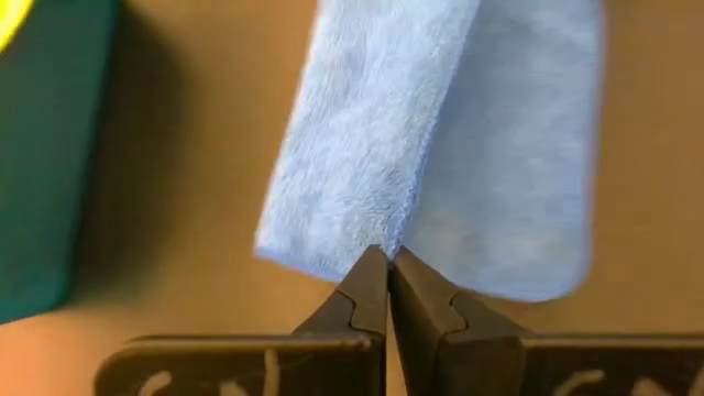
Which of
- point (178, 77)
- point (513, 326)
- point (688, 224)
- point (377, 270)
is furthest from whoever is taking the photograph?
point (178, 77)

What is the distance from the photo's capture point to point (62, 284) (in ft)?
0.710

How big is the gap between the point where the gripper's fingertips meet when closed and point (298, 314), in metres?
0.099

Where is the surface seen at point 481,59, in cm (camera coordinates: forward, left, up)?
(19.7, -7.0, 7.8)

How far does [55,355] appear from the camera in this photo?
0.214m

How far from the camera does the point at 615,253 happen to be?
0.167 meters

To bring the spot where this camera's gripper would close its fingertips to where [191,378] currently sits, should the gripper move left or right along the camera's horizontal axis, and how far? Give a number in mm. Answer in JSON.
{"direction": "left", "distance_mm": 27}

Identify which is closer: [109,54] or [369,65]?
[369,65]

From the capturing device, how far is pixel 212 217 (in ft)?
0.692

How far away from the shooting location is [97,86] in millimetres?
237

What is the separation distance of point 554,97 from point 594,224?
0.068m

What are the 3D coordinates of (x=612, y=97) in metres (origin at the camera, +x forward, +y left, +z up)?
(0.180, -0.131, 0.053)

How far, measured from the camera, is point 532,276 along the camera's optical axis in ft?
0.564

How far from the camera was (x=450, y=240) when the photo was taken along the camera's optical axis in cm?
18.2

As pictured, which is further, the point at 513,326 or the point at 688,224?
the point at 688,224

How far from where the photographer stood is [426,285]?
77mm

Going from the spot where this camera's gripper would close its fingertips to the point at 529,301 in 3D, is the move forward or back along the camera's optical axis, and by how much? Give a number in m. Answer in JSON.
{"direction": "forward", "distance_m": 0.061}

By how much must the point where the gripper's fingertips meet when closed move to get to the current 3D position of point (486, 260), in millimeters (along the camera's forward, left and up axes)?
(68, -56, -10)

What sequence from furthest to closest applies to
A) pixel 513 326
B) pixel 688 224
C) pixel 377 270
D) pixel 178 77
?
1. pixel 178 77
2. pixel 688 224
3. pixel 377 270
4. pixel 513 326

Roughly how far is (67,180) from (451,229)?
23.1 cm

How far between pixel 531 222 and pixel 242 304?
0.159 m

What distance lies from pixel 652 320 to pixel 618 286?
0.063 feet

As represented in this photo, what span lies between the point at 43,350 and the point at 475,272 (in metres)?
0.260

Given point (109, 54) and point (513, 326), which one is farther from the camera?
point (109, 54)

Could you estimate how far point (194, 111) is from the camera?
22.7cm

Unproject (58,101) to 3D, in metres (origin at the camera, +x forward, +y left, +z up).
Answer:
(0.209, 0.176, 0.059)

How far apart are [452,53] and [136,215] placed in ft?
0.677
